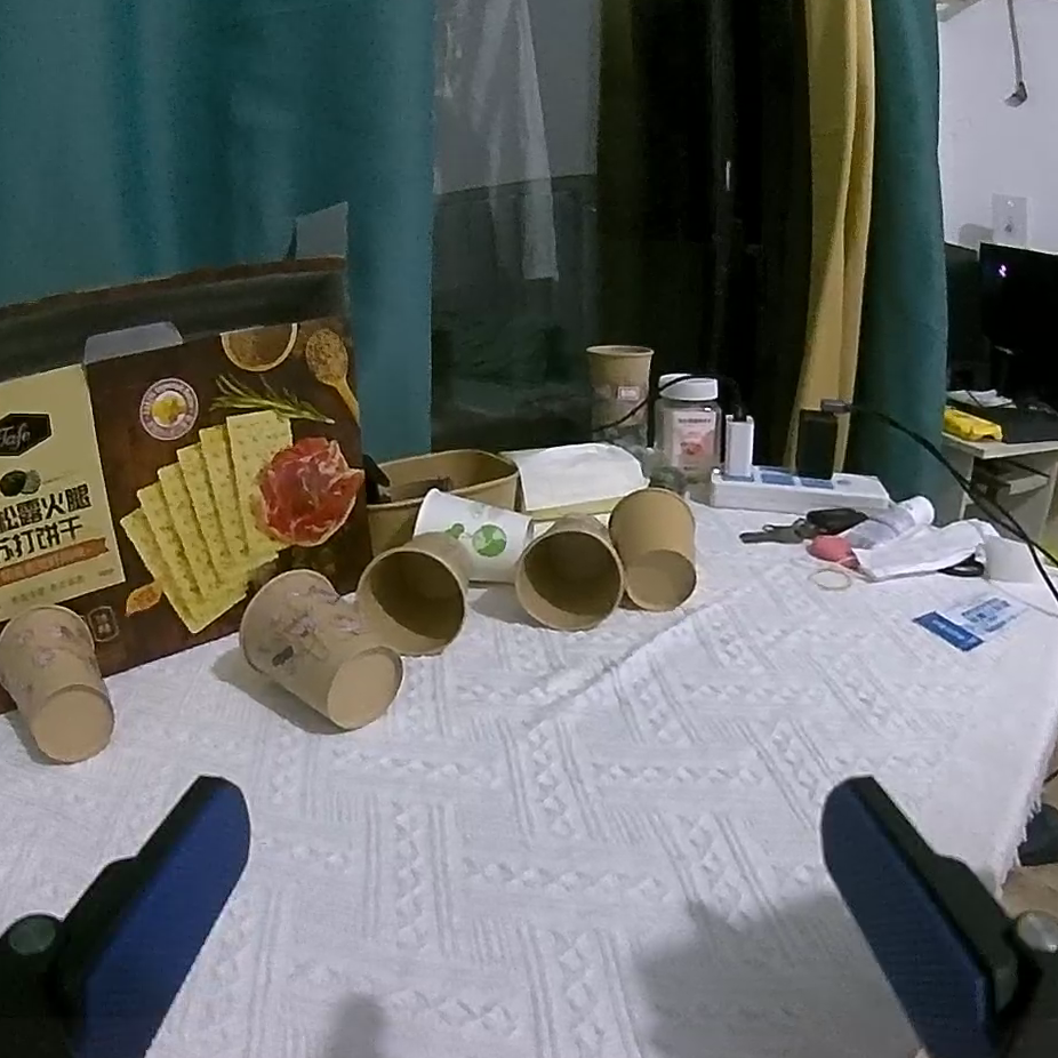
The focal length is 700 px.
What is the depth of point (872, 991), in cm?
22.5
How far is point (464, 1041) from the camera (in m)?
0.219
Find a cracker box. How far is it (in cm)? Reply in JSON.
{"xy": [137, 486], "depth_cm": 41.4}
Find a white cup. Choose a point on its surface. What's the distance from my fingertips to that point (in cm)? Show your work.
Where the fingertips would meet: pixel (531, 763), depth ≈ 13.1 cm
White cup: pixel (493, 537), depth ≈ 53.5 cm
Ahead = object depth − fingertip depth = 53.5 − 13.1 = 40.4 cm
Right of the fingertips ≈ -3.0 cm
Down from the fingertips ≈ -6.8 cm
Distance = √(ahead² + right² + down²) = √(40.4² + (-3.0)² + (-6.8)²) = 41.1 cm
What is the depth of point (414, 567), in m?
0.479
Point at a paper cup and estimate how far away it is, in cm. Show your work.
Location: (309, 640)
Edges: (286, 687), (359, 611)
Size in the image = √((359 − 286)² + (687 − 611)²) = 105 px
True size ≈ 6.2 cm
Depth = focal length × true size ÷ size in the image = 700 × 6.2 ÷ 105 = 41.3 cm
